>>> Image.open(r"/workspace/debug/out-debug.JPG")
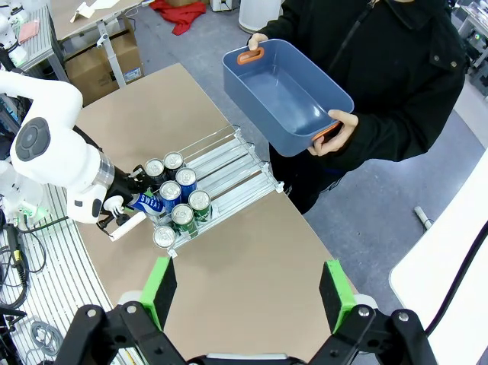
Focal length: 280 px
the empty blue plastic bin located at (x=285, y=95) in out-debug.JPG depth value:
65 centimeters
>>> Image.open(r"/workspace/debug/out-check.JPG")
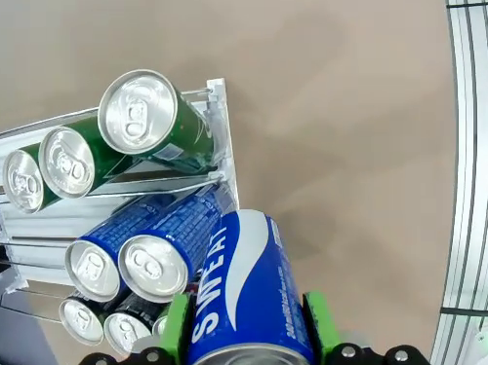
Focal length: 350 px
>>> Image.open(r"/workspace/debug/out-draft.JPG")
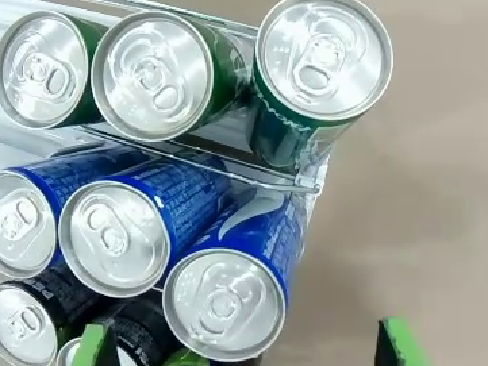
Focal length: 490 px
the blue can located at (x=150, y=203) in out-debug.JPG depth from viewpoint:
63 centimeters
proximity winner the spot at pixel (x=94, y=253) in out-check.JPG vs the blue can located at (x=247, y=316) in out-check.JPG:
the blue can located at (x=247, y=316) in out-check.JPG
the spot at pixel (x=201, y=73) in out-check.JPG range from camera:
33 centimeters
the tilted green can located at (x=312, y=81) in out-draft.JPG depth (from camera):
17 centimeters
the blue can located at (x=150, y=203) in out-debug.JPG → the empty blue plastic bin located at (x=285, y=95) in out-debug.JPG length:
42 centimeters
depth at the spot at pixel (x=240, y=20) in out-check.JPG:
31 centimeters
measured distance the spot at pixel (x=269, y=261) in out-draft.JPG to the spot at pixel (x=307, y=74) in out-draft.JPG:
8 centimeters
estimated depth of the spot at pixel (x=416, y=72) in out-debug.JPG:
49 centimeters
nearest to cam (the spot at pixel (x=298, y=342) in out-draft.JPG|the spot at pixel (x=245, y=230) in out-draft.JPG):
the spot at pixel (x=245, y=230) in out-draft.JPG
